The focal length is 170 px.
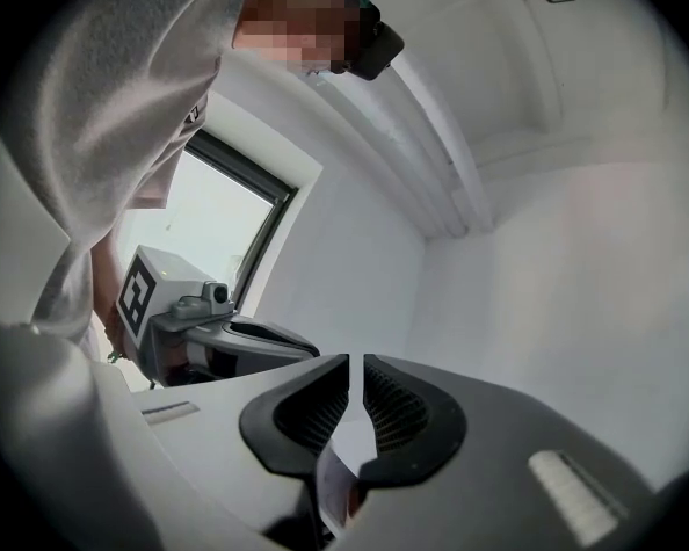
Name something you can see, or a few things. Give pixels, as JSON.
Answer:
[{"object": "dark-framed window", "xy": [208, 227]}, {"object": "walls", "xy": [539, 280]}]

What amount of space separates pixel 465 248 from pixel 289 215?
1.12 m

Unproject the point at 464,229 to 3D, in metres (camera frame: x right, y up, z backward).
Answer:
(0.859, 0.333, -1.072)

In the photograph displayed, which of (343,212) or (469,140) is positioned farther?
(469,140)

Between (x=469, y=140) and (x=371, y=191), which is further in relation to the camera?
(x=469, y=140)

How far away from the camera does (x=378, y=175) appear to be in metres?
0.93

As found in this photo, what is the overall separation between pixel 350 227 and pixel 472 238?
34.09 inches

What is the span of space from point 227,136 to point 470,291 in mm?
1597

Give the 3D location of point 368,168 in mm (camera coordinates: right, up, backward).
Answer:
(130, 611, -900)

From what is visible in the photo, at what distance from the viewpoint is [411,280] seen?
3.922ft

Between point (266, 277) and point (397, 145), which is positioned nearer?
point (266, 277)

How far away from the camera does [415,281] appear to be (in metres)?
1.24

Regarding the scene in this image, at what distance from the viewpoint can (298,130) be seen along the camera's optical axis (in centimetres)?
63.1

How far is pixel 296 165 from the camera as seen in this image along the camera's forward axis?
0.75 metres

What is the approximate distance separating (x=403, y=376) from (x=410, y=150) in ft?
3.16

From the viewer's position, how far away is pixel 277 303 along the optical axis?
62.0 cm

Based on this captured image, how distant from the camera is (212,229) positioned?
0.81m

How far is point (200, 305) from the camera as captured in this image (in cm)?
12.5
